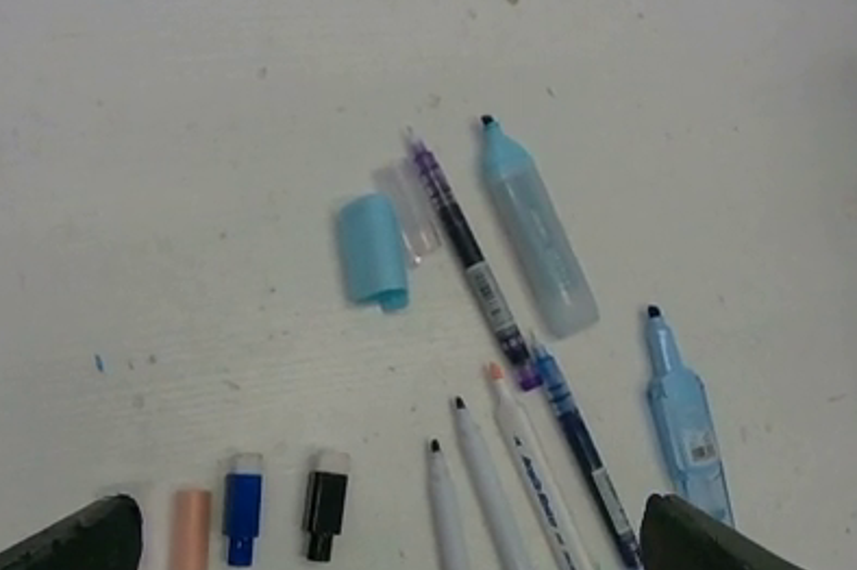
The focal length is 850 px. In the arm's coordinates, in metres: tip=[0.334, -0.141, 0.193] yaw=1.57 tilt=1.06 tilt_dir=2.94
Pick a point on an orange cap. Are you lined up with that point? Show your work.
Orange cap: pixel (190, 529)
Going straight down, the gripper lands at: (260, 516)
Offset right in the picture ≈ -0.023 m
Offset up in the picture ≈ -0.004 m
Picture right, in the arm's axes = (cos(yaw), sin(yaw)) = (cos(1.57), sin(1.57)) = (0.001, 1.000)
Picture up, in the arm's axes = (-sin(yaw), cos(yaw)) = (-1.000, 0.001)
Move = offset right × picture right + offset up × picture up = -0.023 × (0.001, 1.000) + (-0.004) × (-1.000, 0.001) = (0.004, -0.023) m
Target = tip + move = (0.334, -0.141) + (0.004, -0.023) = (0.338, -0.164) m
Distance to move = √(0.004² + (-0.023)²) = 0.023 m
Lined up (within 0.02 m)? 0.023 ≥ 0.02, so no
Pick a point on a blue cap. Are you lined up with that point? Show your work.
Blue cap: pixel (370, 229)
Going straight down, the gripper lands at: (260, 516)
Offset right in the picture ≈ 0.038 m
Offset up in the picture ≈ 0.110 m
Picture right, in the arm's axes = (cos(yaw), sin(yaw)) = (cos(1.57), sin(1.57)) = (0.001, 1.000)
Picture up, in the arm's axes = (-sin(yaw), cos(yaw)) = (-1.000, 0.001)
Move = offset right × picture right + offset up × picture up = 0.038 × (0.001, 1.000) + 0.110 × (-1.000, 0.001) = (-0.110, 0.038) m
Target = tip + move = (0.334, -0.141) + (-0.110, 0.038) = (0.224, -0.103) m
Distance to move = √((-0.110)² + 0.038²) = 0.116 m
Lined up (within 0.02 m)? 0.116 ≥ 0.02, so no
